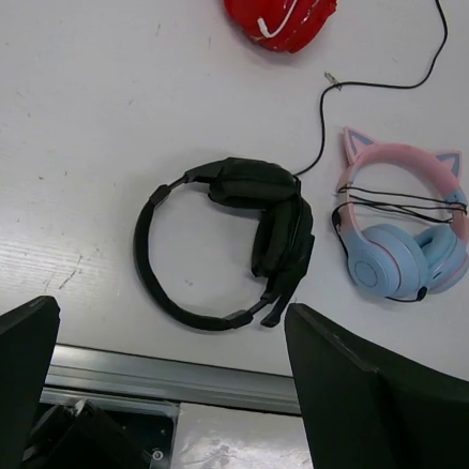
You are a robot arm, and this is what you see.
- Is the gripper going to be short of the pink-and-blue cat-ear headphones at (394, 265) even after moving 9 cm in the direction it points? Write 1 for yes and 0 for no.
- 1
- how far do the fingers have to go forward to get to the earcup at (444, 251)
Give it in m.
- 0.227 m
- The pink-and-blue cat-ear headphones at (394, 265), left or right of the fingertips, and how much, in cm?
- right by 22.9 cm
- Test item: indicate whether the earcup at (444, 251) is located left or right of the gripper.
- right
